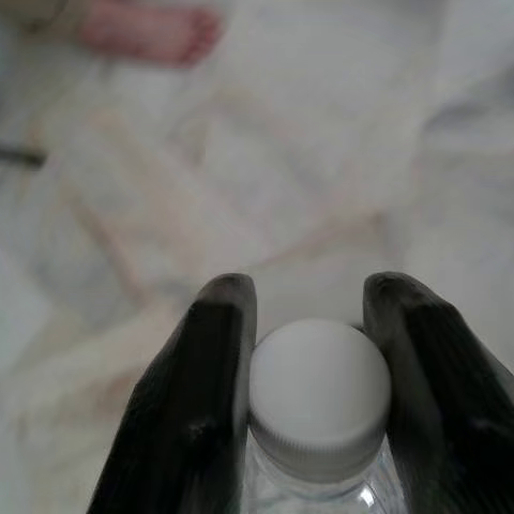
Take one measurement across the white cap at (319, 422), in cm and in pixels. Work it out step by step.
Real span ~ 3.0 cm
Edge pixels: (319, 319), (319, 482)
Span in the image = 482 - 319 = 163 px
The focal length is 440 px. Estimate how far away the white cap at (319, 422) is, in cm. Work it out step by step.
Distance from the camera = focal length * real span / span in the image = 440 * 3.0 / 163 = 8.1 cm
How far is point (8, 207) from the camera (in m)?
0.826
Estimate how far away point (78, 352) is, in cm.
75.5
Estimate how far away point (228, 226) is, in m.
0.687
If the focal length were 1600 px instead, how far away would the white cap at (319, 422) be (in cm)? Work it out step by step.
Distance from the camera = focal length * real span / span in the image = 1600 * 3.0 / 163 = 29.4 cm
